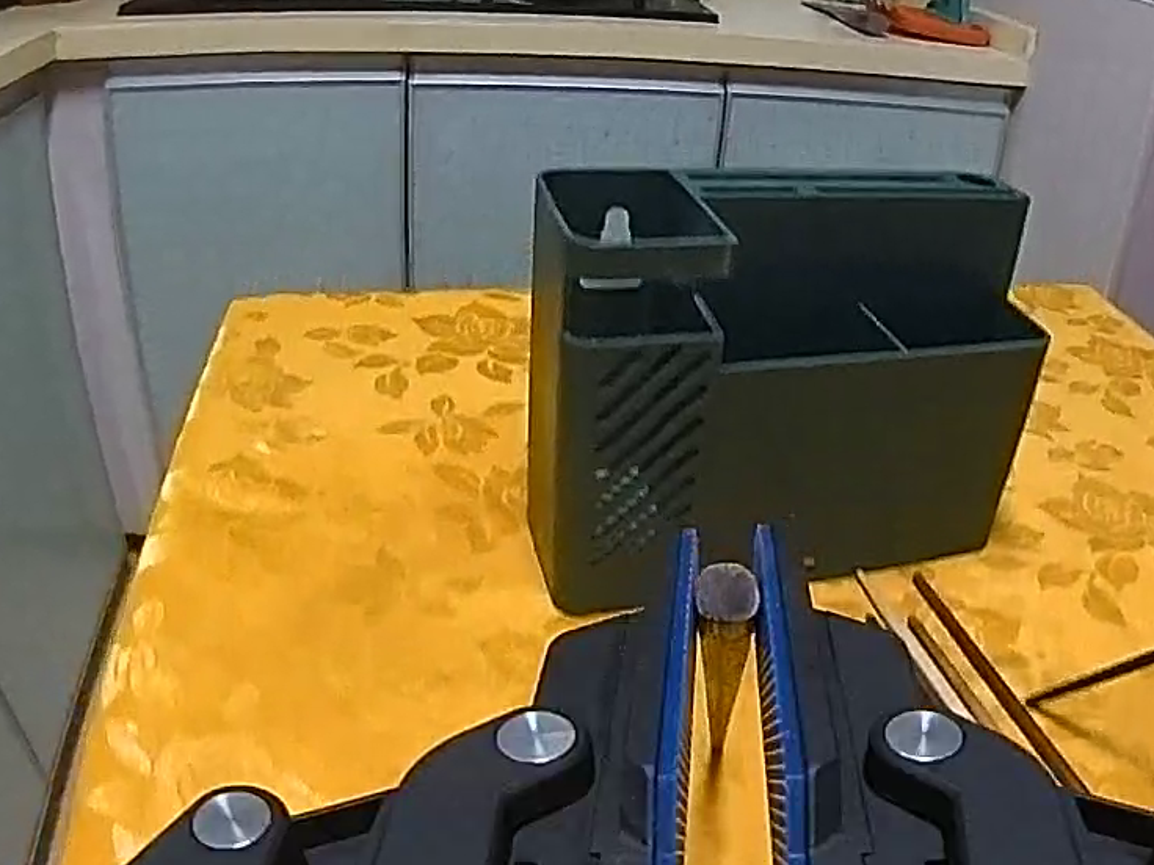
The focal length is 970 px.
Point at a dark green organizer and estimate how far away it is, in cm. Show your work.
Position in the image: (856, 383)
Edge pixels: (786, 529), (790, 172)
Apparent size = sqrt((790 - 786)^2 + (529 - 172)^2) = 357 px
Real size: about 14.4 cm
Distance = focal length * real size / apparent size = 970 * 14.4 / 357 = 39.1 cm
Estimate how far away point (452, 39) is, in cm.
100.1
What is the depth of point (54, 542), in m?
0.930
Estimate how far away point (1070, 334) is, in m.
0.679
